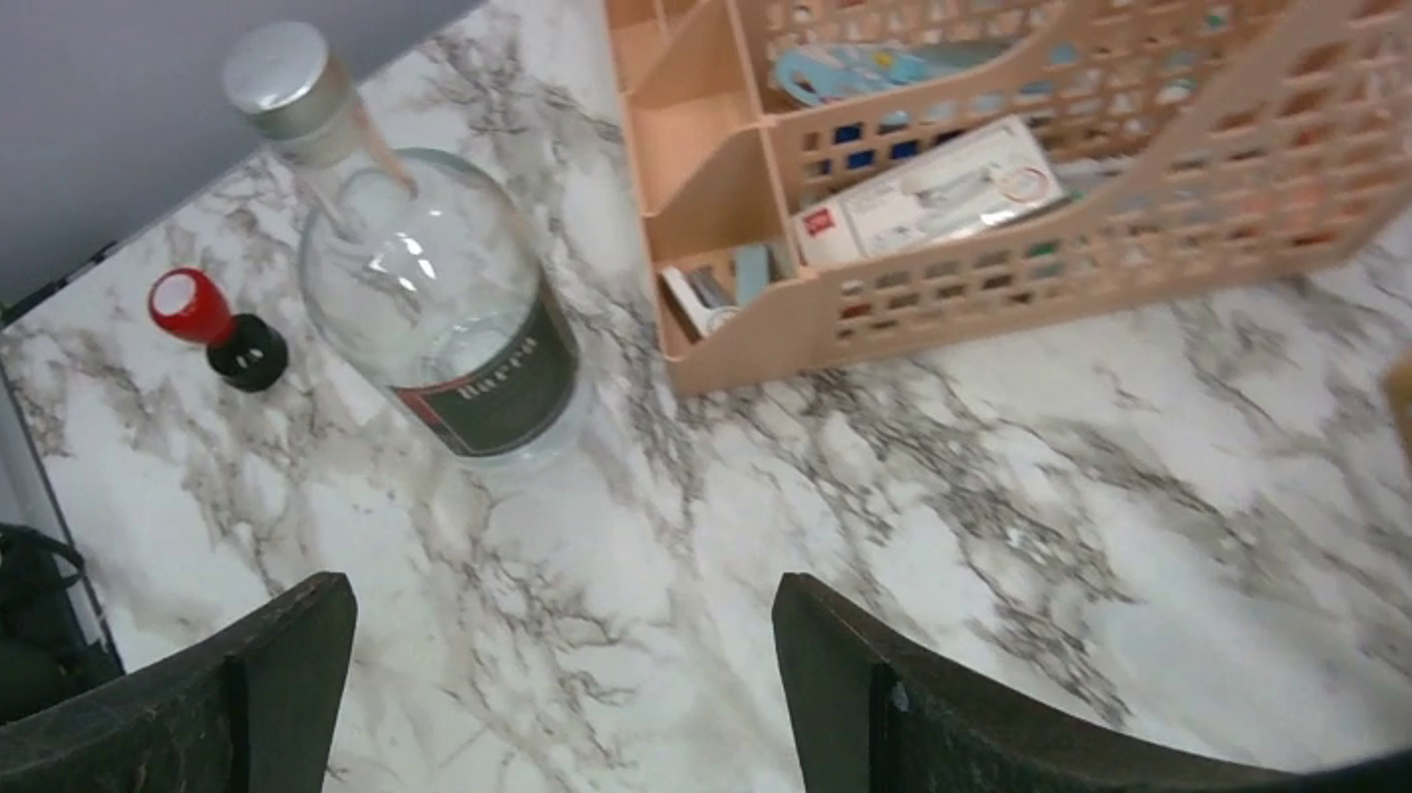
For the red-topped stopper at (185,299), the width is 4 centimeters.
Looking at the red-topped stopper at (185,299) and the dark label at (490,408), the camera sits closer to the dark label.
